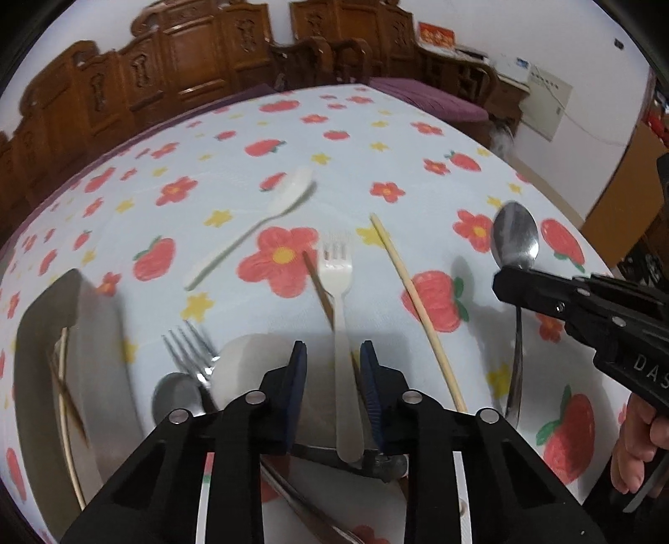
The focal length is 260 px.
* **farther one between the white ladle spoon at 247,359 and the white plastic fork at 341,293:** the white plastic fork
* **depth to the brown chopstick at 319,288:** 0.177 metres
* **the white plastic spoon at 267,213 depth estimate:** 0.215 metres
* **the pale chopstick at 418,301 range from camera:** 0.170 metres
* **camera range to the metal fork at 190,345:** 0.151 metres
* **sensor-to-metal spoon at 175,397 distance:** 0.127 metres
